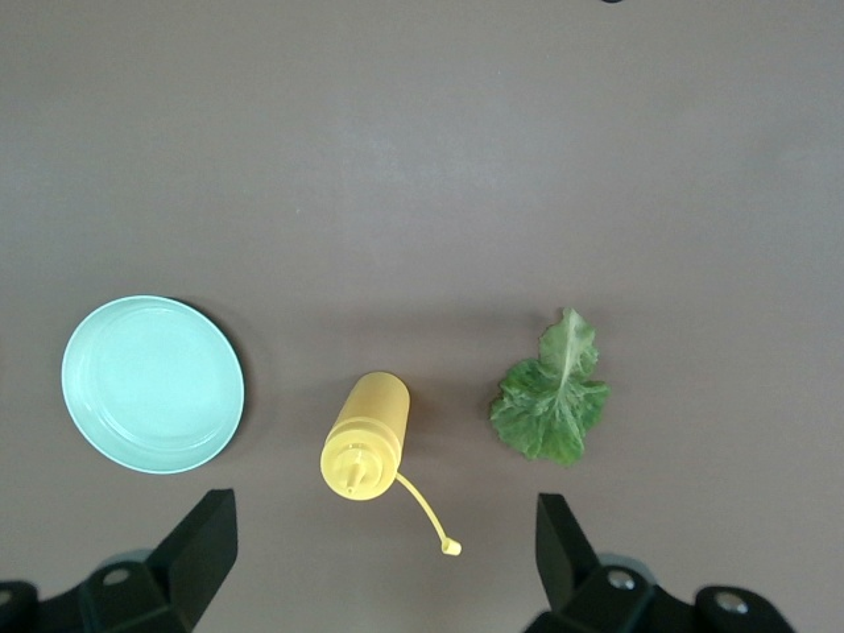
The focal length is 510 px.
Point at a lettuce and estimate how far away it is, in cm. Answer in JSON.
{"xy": [551, 396], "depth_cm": 54.1}
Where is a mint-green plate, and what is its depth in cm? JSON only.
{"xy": [153, 383], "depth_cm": 56.2}
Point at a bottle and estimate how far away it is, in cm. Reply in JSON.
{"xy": [363, 435], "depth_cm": 39.8}
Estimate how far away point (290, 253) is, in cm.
54.1
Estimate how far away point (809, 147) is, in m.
0.507
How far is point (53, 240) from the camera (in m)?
0.547
